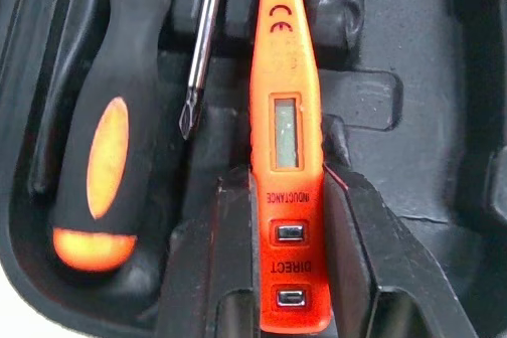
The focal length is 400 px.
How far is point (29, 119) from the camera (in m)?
0.103
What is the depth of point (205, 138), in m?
0.114
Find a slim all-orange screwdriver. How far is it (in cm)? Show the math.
Location: (285, 115)
Endpoints: (252, 125), (320, 122)
Apparent size = √((320 − 252)² + (125 − 122)²) = 68 px
Real size ≈ 1.5 cm
Depth = focal length × real size / apparent size = 400 × 1.5 / 68 = 8.8 cm
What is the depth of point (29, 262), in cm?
9.8
